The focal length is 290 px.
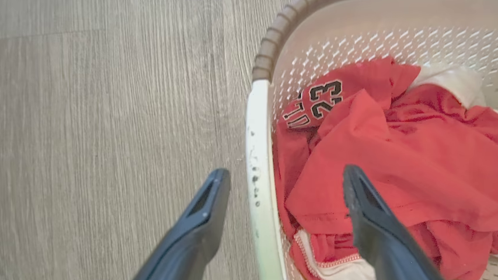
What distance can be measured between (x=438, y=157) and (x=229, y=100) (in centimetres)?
21.6

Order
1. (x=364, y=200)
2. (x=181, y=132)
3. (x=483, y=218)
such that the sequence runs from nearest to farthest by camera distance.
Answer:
(x=364, y=200), (x=483, y=218), (x=181, y=132)

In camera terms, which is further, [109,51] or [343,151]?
[109,51]

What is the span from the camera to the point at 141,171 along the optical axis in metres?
0.300

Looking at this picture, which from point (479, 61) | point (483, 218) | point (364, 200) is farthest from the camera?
point (479, 61)

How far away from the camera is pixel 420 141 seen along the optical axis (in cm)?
23.0

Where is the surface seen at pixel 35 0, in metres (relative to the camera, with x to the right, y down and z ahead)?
(-0.237, -0.157, 0.349)

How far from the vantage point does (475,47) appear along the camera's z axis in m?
0.213

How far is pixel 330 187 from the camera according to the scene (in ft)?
0.716

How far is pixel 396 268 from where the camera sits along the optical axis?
0.062m

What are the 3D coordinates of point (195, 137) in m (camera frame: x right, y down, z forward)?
(-0.054, -0.003, 0.309)

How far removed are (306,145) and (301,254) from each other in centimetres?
9.4

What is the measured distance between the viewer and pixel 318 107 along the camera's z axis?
9.76 inches

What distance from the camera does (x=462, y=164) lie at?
229mm

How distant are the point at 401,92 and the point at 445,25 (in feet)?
0.207

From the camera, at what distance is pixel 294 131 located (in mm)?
254

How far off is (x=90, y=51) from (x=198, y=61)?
0.375 ft

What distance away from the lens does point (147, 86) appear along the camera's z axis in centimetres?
32.4

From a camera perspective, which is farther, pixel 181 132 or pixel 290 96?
pixel 181 132

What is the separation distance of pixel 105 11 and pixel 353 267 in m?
0.370

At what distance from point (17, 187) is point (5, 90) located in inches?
4.02

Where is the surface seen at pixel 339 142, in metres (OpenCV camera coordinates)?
(0.069, 0.002, 0.211)
